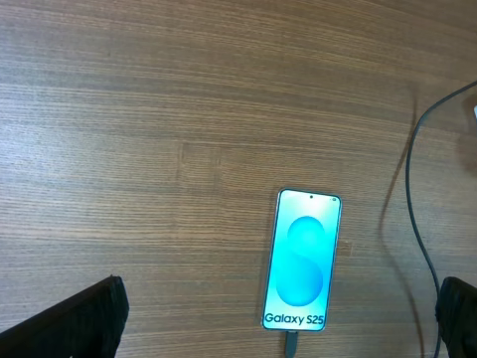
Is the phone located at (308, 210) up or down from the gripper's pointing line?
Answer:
The gripper should go down.
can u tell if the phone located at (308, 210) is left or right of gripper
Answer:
Right, judging by the image.
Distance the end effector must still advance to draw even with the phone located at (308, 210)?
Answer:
8.8in in the pointing direction.
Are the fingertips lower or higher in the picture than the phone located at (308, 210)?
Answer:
In the picture, the fingertips appear lower than the phone located at (308, 210).
